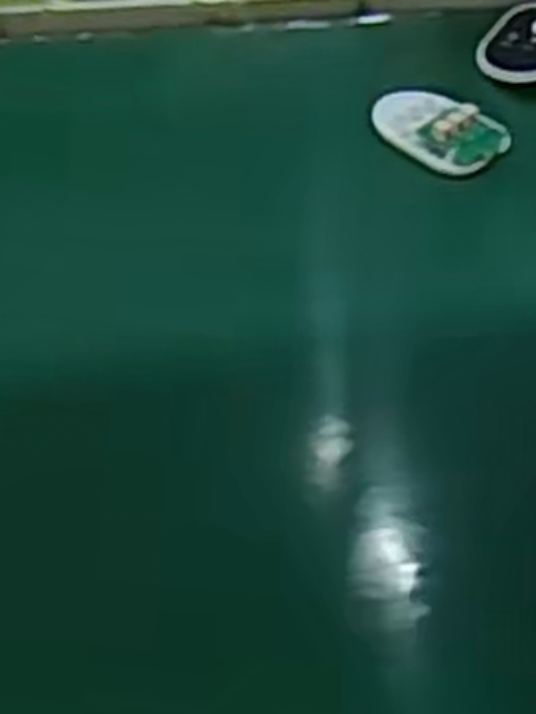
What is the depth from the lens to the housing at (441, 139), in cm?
53.3
